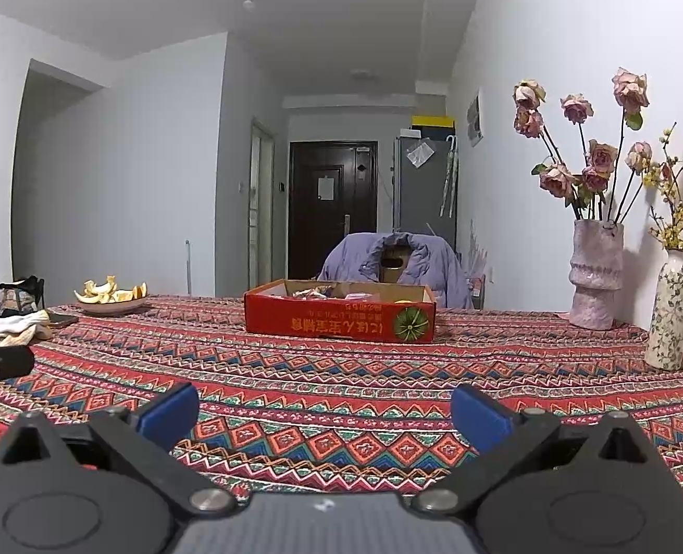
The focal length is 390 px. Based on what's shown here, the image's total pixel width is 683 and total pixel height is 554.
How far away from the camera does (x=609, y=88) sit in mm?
751

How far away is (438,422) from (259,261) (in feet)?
13.630

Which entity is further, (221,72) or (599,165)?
(221,72)

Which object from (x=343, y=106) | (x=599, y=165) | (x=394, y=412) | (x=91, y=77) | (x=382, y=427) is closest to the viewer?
(x=382, y=427)

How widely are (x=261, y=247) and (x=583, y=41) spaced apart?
3.935 metres

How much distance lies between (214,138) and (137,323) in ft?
8.571

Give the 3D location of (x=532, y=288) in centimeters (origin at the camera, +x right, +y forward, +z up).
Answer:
(77.4, 143.5, -3.9)

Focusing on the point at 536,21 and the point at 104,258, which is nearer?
the point at 536,21

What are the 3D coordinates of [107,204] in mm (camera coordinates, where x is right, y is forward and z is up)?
(-2161, 3077, 702)

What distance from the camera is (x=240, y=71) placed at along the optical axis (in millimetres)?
3189

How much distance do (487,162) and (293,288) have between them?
178.0cm

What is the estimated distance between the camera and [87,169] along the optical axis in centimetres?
306.5

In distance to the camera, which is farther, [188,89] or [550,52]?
[188,89]

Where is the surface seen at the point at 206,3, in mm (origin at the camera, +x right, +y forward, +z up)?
(-1003, 2290, 2115)

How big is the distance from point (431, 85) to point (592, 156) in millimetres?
3593

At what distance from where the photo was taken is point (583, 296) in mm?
725

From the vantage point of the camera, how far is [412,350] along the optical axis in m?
0.579

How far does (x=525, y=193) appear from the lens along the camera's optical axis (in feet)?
5.007

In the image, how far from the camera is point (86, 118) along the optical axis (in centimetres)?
301.3

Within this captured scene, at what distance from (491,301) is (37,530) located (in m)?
2.210

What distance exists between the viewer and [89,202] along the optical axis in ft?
10.164

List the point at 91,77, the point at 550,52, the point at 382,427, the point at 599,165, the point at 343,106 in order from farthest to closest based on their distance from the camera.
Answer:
the point at 343,106 → the point at 91,77 → the point at 550,52 → the point at 599,165 → the point at 382,427

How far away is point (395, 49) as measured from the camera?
10.445ft
